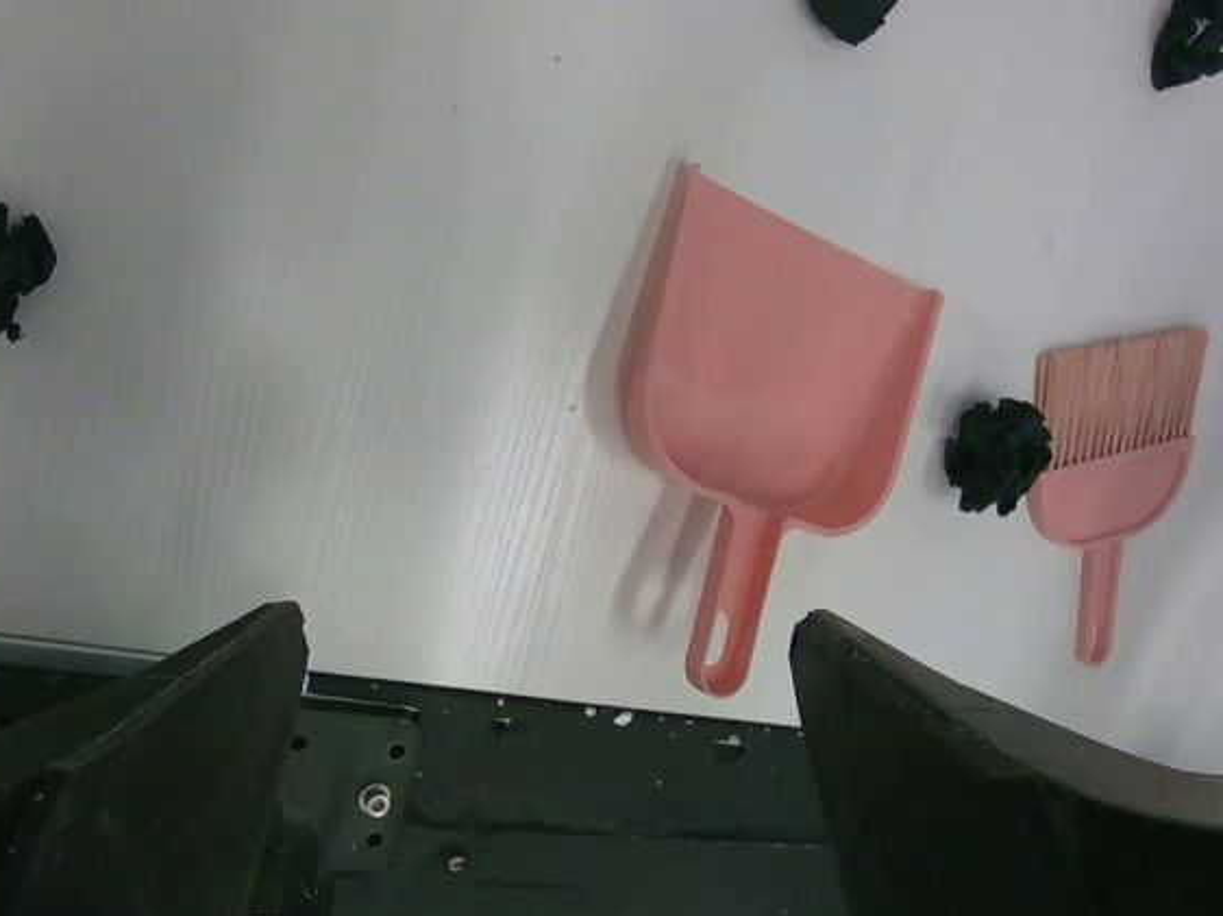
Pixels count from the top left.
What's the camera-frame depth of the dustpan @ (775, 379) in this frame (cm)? about 38.1 cm
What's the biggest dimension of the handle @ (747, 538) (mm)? about 78 mm
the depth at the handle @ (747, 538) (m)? about 0.361 m
